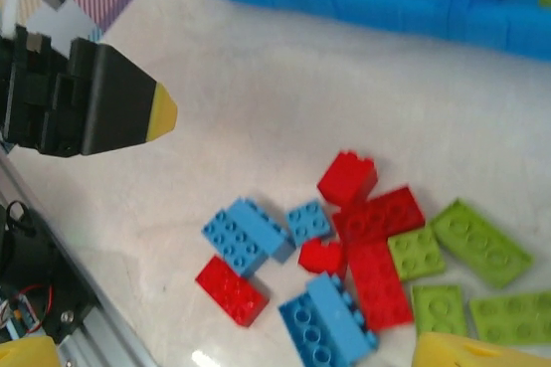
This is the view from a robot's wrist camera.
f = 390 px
Which edge of the image, right or left, should be trimmed inward to remove the lime green brick at column 461, row 230 while keeping the large blue brick at column 243, row 255?
Right.
Scanning the photo from the right edge inward, does the lime green brick at column 461, row 230 show up later than the large blue brick at column 243, row 255?
No.
